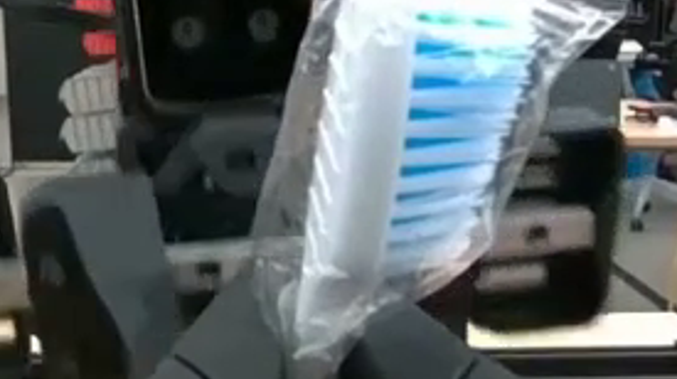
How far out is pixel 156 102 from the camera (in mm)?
195

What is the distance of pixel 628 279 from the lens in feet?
10.734

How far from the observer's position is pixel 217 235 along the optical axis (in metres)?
0.192

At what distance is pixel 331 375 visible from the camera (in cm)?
8.5

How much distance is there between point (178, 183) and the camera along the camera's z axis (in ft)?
0.629

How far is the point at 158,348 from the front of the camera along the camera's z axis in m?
0.145

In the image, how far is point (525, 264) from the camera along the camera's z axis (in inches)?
8.19

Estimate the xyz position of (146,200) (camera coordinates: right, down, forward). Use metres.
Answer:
(-0.041, 0.002, 0.164)

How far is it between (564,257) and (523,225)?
16 mm

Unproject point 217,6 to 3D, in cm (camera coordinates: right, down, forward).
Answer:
(-2.9, -4.4, 18.6)

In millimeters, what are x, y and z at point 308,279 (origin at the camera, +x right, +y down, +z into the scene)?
(-3, 9, 80)

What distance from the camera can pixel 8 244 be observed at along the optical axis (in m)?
0.182

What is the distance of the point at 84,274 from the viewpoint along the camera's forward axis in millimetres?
154

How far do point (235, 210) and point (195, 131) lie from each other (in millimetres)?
22
